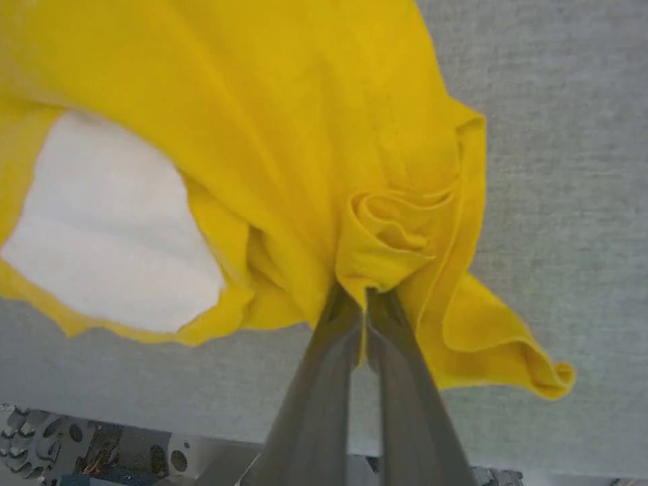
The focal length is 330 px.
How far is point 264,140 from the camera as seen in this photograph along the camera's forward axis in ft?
0.279

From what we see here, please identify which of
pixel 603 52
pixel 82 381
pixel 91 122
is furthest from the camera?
pixel 82 381

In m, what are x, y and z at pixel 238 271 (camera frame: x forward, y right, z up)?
(0.094, -0.023, -0.008)

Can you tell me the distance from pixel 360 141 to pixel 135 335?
0.097m

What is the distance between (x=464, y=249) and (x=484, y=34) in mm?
52

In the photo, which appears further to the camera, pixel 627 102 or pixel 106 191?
pixel 106 191

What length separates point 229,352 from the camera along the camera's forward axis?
0.407 feet

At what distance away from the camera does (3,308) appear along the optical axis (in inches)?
5.82

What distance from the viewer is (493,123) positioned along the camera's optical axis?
0.254 ft

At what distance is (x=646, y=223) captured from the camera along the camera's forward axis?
74 millimetres

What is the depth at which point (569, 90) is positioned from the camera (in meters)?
0.072

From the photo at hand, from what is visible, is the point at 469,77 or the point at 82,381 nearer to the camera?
the point at 469,77

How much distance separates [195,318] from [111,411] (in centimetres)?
9.2

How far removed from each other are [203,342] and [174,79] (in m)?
0.088

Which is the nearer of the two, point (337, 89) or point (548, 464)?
point (337, 89)

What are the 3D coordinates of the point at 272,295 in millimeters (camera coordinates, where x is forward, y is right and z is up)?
(105, -16, -16)

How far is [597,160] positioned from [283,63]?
0.078 metres

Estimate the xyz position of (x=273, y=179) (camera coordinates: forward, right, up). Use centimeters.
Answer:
(8.7, -1.3, 1.6)

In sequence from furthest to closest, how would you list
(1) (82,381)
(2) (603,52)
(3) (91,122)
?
(1) (82,381) → (3) (91,122) → (2) (603,52)

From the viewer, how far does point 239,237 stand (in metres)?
0.091

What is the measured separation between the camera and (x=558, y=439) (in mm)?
97

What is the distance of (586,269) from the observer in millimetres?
80

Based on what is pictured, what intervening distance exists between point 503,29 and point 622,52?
2.7 centimetres
